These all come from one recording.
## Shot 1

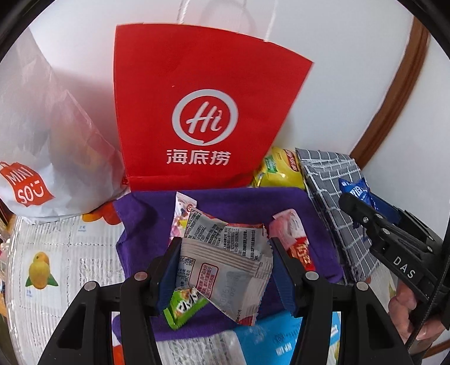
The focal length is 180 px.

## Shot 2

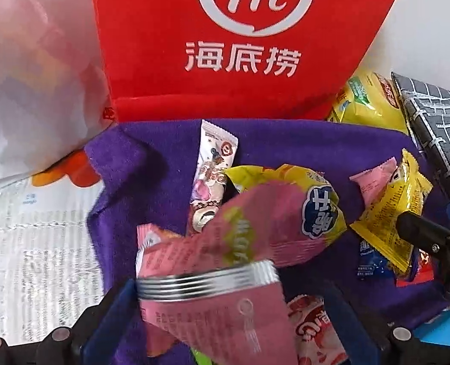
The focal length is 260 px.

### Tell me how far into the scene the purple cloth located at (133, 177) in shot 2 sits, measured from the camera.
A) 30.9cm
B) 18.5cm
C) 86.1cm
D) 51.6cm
B

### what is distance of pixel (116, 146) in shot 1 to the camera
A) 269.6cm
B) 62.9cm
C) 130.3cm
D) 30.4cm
D

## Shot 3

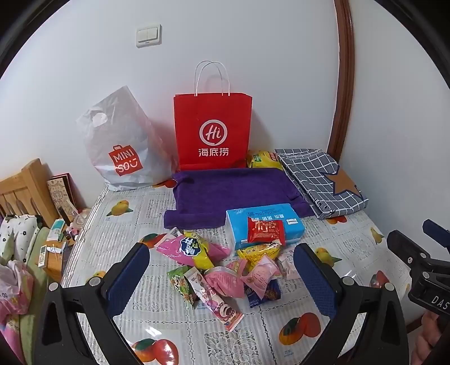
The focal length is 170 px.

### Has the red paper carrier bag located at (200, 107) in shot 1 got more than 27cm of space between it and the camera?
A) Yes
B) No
B

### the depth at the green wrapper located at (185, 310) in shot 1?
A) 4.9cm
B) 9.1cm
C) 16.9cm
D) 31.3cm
C

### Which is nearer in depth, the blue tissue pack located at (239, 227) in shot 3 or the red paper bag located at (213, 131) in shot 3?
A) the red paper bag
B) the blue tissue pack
B

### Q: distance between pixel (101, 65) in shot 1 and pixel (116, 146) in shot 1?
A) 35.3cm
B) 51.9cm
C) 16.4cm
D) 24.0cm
C

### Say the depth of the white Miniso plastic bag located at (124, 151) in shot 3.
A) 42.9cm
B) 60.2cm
A

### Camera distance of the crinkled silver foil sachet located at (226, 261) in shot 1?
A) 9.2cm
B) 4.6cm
A

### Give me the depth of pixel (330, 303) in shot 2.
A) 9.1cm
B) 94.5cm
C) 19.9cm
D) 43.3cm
A

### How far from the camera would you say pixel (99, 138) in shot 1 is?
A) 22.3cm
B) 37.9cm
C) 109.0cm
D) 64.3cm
A

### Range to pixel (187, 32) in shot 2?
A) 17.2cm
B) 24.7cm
A

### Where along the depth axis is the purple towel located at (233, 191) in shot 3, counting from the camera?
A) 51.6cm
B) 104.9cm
A

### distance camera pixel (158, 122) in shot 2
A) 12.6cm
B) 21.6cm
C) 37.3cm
B

